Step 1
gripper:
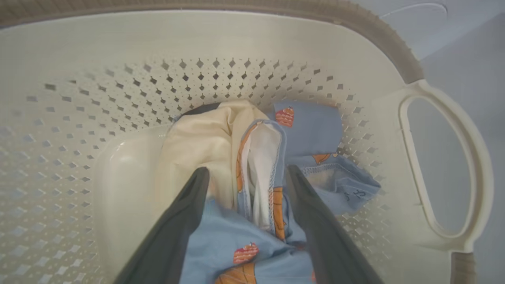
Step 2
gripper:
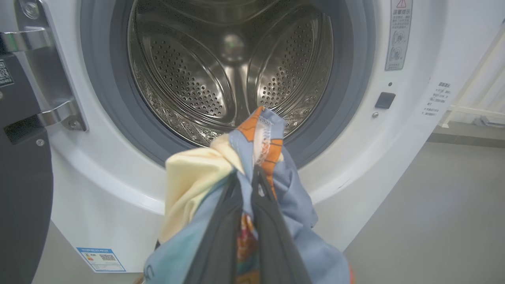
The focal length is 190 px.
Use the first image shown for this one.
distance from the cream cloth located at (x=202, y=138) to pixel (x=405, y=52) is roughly 15.8cm
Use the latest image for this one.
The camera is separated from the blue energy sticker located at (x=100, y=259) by 38.1cm.
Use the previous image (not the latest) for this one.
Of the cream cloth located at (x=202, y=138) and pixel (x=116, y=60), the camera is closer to pixel (x=116, y=60).
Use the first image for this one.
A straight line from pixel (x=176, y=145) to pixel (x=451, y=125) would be 19.4cm long.
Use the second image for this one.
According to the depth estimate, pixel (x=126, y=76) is 23.9cm from the camera.
